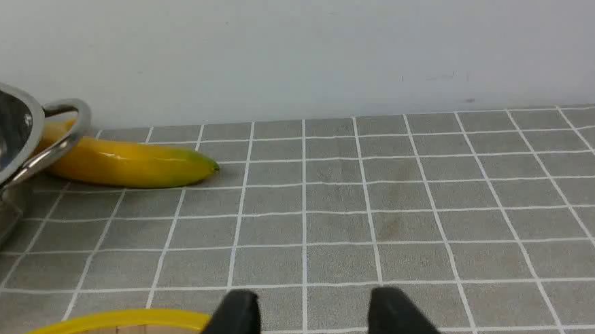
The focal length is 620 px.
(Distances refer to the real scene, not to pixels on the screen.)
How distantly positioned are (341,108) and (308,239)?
7.96 inches

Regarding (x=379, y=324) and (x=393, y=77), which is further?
(x=393, y=77)

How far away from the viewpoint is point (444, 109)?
591 mm

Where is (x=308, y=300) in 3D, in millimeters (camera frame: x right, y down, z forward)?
(7, 80, 368)

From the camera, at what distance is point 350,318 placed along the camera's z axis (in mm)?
353

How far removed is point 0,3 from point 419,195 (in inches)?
15.40

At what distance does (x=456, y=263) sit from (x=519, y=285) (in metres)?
0.040

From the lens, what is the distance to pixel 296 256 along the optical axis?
40.7 centimetres

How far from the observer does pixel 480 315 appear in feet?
1.157

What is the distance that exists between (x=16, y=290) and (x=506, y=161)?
1.228ft

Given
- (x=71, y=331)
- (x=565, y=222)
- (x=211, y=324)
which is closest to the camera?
(x=211, y=324)

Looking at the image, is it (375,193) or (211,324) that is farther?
(375,193)

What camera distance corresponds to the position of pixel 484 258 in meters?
0.398

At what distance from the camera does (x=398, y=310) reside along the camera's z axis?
10.3 cm

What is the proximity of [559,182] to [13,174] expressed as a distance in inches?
15.32

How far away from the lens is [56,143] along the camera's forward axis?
16.29 inches

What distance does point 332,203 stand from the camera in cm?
46.0

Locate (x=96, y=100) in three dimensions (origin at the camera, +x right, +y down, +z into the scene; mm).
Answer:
(-191, -63, 585)

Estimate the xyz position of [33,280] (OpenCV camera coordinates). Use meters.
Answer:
(-0.170, 0.073, 0.396)

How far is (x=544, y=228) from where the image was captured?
0.424 m

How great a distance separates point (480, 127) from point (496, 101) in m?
0.045

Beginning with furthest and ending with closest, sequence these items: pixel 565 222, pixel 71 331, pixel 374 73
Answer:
pixel 374 73
pixel 565 222
pixel 71 331
